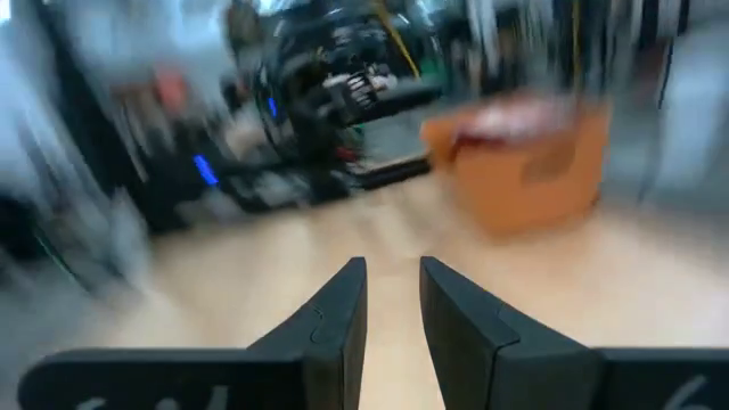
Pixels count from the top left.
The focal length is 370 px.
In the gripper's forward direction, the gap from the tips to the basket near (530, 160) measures 12.0 in.
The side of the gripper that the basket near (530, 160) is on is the right.
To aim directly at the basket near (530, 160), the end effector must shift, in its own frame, down.
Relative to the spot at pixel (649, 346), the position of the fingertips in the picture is higher.
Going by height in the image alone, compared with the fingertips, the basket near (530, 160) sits higher.
